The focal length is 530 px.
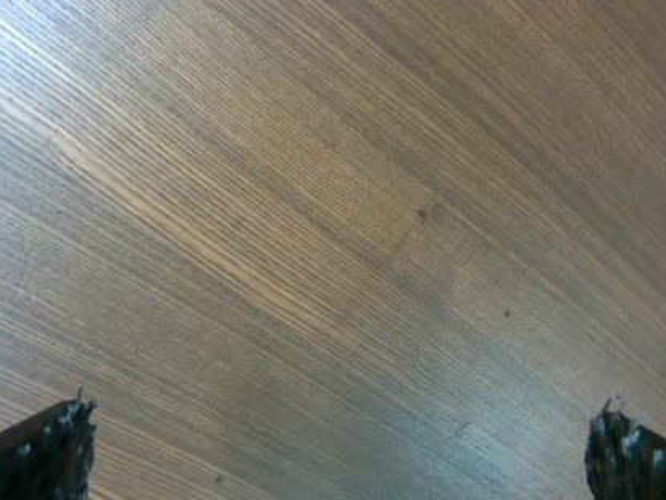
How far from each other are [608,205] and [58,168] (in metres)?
0.303

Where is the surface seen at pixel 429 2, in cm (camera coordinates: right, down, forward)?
(5.0, -12.9, 27.0)

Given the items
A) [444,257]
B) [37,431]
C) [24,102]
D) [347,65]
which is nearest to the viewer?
[37,431]

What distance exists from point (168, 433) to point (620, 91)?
319 mm

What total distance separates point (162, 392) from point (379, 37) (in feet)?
0.690

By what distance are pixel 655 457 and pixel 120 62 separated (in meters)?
0.246

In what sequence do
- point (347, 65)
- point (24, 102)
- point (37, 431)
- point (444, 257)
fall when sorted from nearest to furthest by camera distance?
point (37, 431) → point (24, 102) → point (347, 65) → point (444, 257)

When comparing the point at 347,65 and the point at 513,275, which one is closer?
the point at 347,65

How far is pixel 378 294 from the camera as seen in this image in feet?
0.936

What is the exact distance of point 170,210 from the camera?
9.93 inches

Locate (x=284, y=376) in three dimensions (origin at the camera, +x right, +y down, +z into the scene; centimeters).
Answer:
(-2.5, 6.7, 27.9)

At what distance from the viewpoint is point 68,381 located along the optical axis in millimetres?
252

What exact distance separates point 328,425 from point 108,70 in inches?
8.25

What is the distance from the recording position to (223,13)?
246 mm

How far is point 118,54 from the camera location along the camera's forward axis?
0.779ft

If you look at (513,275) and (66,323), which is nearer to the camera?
(66,323)

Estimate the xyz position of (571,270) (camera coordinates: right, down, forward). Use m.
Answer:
(0.146, 0.012, 0.315)

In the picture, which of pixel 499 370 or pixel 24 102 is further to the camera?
pixel 499 370

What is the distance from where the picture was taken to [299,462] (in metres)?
0.288

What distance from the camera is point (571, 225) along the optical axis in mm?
310

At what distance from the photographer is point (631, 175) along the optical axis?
31.6 cm

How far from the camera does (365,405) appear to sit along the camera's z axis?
293mm

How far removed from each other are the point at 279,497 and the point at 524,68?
0.900ft
